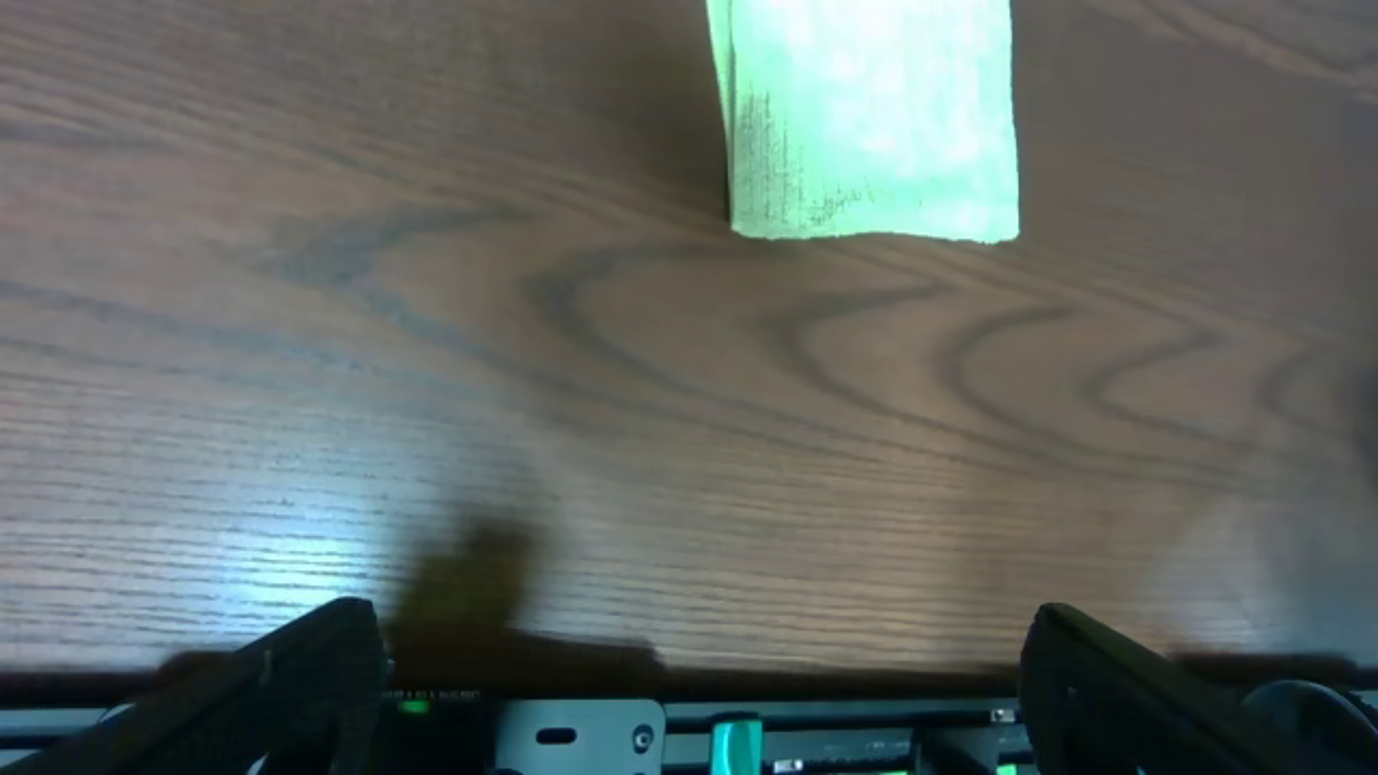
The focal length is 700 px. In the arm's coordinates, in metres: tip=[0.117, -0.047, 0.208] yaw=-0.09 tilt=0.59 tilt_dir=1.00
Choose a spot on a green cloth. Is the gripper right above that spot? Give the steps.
Green cloth: at (864, 82)
Going straight down, the gripper lands at: (538, 493)
Gap right in the picture ≈ 0.148 m
Gap up in the picture ≈ 0.199 m
Picture right, in the arm's axes = (cos(yaw), sin(yaw)) = (cos(-0.09), sin(-0.09)) = (0.996, -0.090)
Picture up, in the arm's axes = (-sin(yaw), cos(yaw)) = (0.090, 0.996)
Move = gap right × picture right + gap up × picture up = 0.148 × (0.996, -0.090) + 0.199 × (0.090, 0.996) = (0.165, 0.185) m
Goal = tip + move = (0.117, -0.047) + (0.165, 0.185) = (0.282, 0.138) m
Length of the move = √(0.165² + 0.185²) = 0.248 m
Lined up (within 0.02 m)? 0.248 ≥ 0.02, so no
